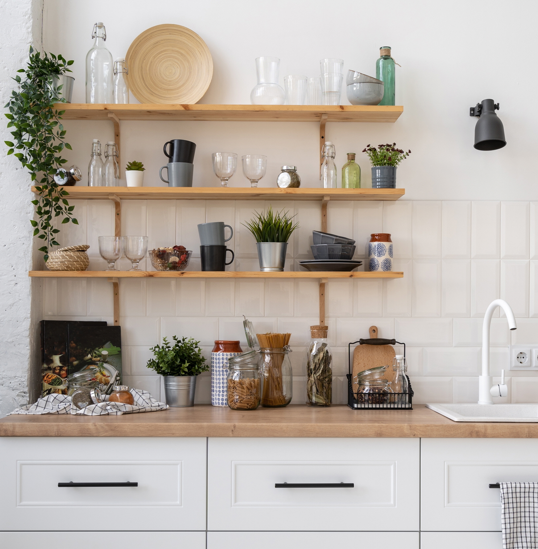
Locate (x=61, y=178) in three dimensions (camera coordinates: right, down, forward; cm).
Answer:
(-78, -36, 218)

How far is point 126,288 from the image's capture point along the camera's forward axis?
232cm

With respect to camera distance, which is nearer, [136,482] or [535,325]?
[136,482]

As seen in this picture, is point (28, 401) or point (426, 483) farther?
point (28, 401)

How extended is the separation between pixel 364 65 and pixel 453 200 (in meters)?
0.66

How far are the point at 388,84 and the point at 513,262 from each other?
88 centimetres

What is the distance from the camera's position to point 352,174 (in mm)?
2199

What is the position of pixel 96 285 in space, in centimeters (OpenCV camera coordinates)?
(-69, 4, 232)

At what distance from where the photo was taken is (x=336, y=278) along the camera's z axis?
2.21m

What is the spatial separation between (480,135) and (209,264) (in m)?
1.16

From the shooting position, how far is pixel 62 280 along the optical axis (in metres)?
2.32

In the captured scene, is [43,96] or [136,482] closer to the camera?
[136,482]

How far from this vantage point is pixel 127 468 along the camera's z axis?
70.9 inches

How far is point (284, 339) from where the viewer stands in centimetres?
213

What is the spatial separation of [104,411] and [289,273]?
0.80m

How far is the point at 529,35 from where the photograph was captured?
7.61 feet

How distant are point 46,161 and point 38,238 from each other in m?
0.31

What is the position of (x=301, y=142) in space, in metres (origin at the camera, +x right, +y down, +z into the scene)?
(0.13, -0.54, 2.34)

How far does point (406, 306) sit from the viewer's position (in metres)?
2.31

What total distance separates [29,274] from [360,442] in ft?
4.36

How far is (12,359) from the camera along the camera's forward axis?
7.11 feet
